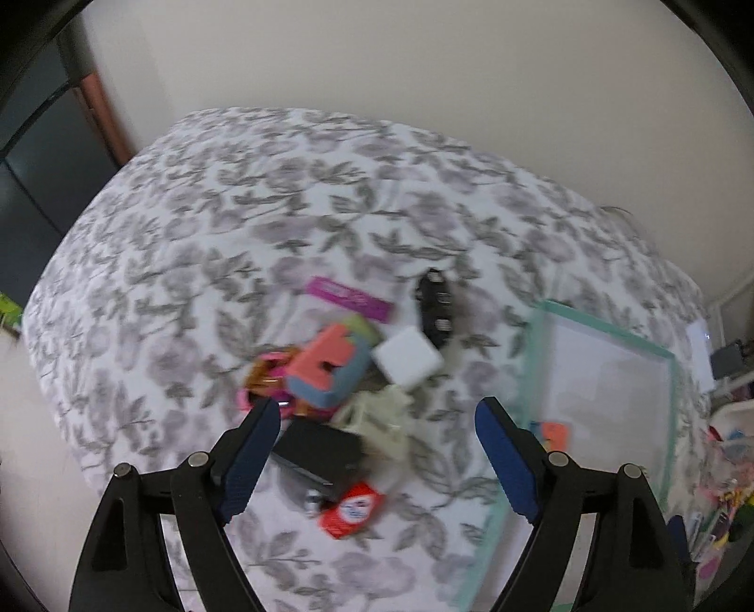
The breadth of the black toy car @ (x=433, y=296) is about 27 millimeters.
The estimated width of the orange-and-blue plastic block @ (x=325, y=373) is 43 millimeters.
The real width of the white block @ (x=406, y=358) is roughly 43 millimeters.
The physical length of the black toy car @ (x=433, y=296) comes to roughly 66 millimeters.
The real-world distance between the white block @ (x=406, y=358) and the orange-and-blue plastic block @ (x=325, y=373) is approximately 67 millimeters.
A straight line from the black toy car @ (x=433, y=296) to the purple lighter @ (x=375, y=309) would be 51 millimeters long.
